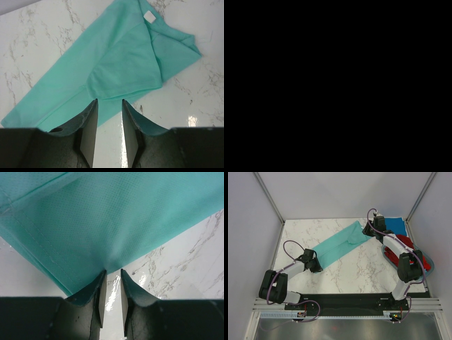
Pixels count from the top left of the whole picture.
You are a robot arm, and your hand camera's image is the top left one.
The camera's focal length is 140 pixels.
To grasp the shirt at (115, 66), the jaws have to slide right.
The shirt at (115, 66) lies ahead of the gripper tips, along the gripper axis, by 5.9 inches.
